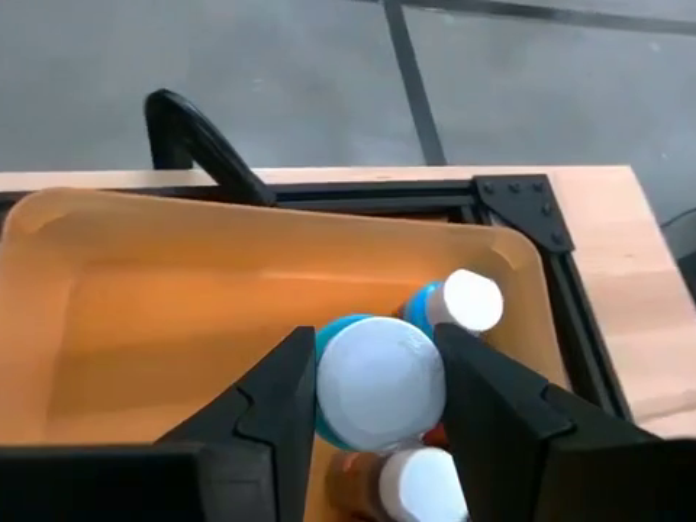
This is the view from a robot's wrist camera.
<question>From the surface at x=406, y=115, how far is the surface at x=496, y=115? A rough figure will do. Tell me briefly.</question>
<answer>Close to 36 centimeters.</answer>
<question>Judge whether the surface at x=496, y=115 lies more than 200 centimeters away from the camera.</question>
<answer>No</answer>
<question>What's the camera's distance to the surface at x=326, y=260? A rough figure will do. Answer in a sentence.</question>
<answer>It's about 27 centimeters away.</answer>
